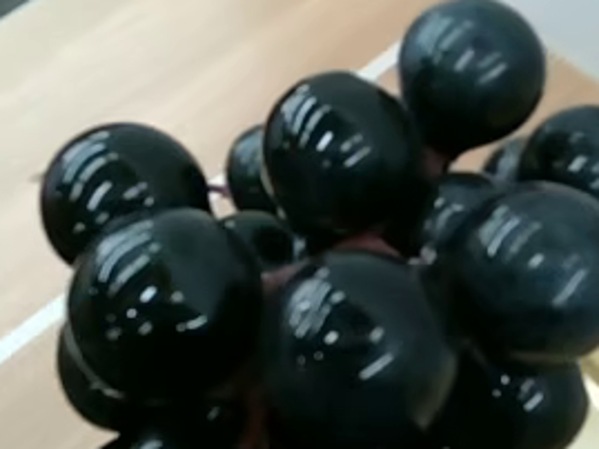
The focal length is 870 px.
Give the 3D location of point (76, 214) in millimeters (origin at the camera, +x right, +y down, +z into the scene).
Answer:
(-27, -1, 109)

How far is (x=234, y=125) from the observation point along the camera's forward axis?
1.764 feet

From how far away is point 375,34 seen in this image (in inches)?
22.29

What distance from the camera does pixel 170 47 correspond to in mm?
588

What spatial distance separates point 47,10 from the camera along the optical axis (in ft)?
2.073

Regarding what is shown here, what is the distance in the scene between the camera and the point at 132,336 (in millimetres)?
92

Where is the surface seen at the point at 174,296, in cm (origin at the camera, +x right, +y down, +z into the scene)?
(-1.3, 0.8, 9.2)

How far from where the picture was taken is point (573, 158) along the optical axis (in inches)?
4.36

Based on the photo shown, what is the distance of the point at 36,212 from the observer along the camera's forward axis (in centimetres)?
52.0

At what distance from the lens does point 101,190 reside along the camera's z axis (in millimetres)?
108

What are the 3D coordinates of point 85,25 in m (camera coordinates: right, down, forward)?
(-0.147, -0.139, 0.616)

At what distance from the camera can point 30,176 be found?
538 millimetres
